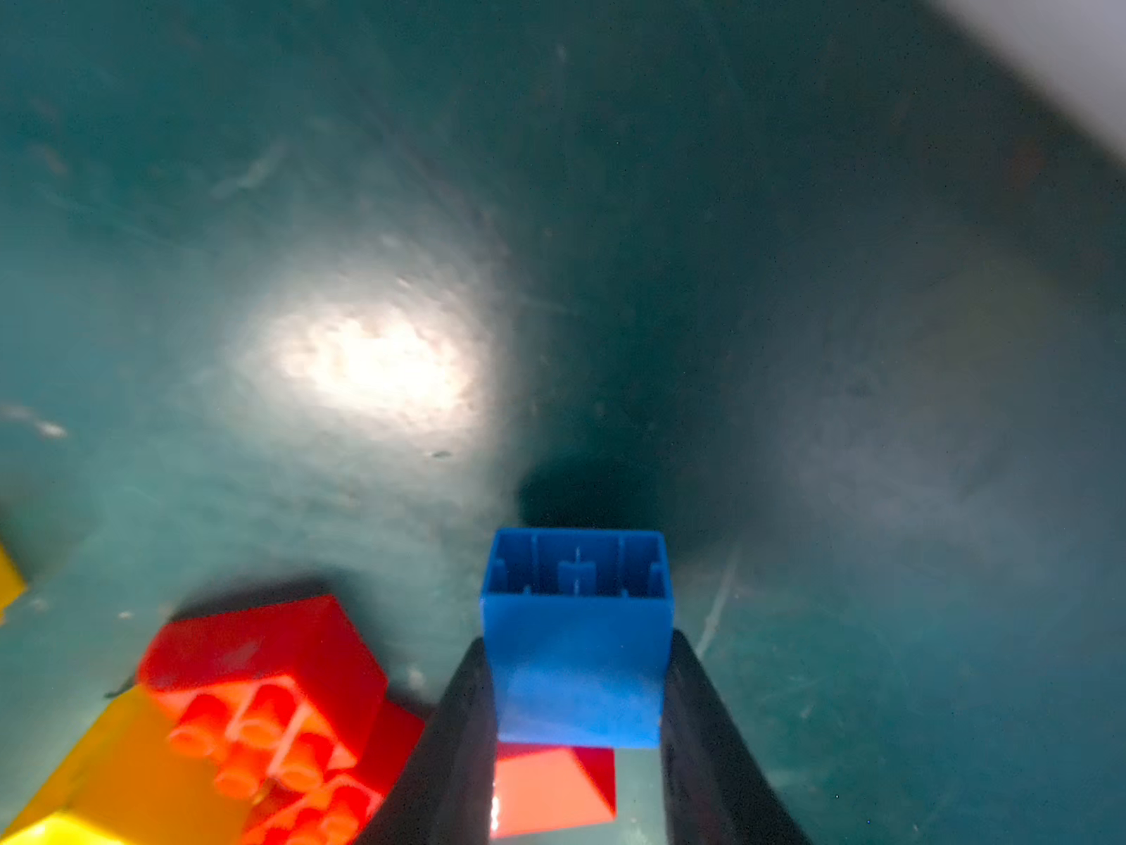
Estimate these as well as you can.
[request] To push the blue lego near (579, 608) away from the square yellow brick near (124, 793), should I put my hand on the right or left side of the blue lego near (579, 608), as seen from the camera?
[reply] left
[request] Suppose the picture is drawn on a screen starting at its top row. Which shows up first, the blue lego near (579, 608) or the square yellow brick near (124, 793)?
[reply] the blue lego
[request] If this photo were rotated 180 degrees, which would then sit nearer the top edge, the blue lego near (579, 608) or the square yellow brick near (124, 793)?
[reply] the square yellow brick
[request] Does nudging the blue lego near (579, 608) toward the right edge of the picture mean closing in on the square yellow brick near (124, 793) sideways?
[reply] no
